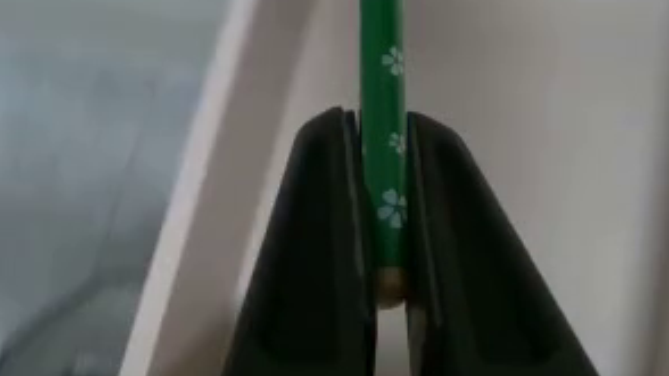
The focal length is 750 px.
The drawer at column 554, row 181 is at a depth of 58.9cm.
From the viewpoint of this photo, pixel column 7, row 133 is 109.0cm away.
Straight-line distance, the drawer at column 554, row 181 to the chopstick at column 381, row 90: 49.5cm.
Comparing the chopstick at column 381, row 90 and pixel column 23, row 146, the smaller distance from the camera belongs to the chopstick at column 381, row 90.
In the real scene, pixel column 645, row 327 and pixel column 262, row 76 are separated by 33.6cm, point to point.
